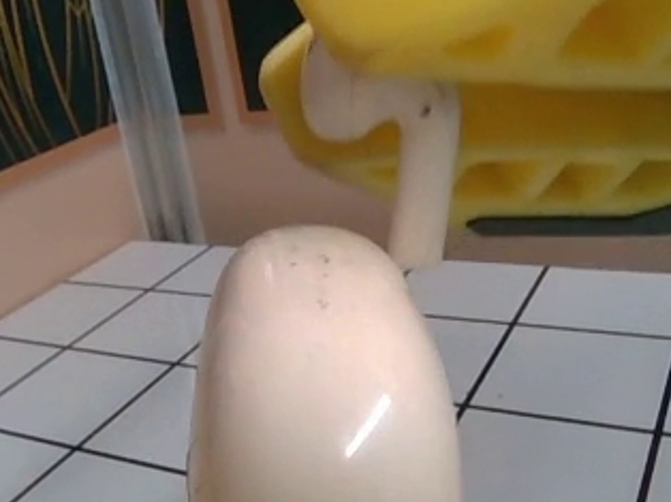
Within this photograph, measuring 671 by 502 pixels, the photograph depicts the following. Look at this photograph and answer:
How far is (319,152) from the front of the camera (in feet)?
0.326

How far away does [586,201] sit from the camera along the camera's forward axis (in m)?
0.120

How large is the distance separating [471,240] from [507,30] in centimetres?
63.9

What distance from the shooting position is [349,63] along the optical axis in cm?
8.5

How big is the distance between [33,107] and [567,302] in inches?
17.89

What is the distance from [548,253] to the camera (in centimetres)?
68.0

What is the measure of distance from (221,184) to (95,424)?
0.359 meters

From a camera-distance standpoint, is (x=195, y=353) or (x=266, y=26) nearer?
(x=195, y=353)

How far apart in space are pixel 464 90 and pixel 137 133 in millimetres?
733

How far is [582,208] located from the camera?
0.403 feet

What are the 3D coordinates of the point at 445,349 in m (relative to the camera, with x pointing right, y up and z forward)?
(0.069, -0.062, 0.535)

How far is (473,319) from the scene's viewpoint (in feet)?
1.864

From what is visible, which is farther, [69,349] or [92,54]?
[92,54]

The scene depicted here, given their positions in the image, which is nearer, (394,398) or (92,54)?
(394,398)

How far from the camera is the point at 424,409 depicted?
6.4cm

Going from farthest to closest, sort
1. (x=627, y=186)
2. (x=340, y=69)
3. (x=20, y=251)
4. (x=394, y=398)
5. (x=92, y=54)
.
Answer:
(x=92, y=54), (x=20, y=251), (x=627, y=186), (x=340, y=69), (x=394, y=398)

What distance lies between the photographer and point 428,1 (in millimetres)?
80

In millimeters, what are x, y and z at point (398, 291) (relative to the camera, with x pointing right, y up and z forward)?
(6, -4, 76)

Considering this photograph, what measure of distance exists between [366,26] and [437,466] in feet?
0.139

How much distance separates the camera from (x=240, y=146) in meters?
0.792

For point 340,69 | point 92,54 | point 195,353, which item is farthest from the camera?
point 92,54

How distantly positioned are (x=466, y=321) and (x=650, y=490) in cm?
19.7

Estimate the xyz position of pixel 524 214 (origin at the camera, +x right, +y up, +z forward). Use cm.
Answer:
(2.7, 0.5, 12.2)
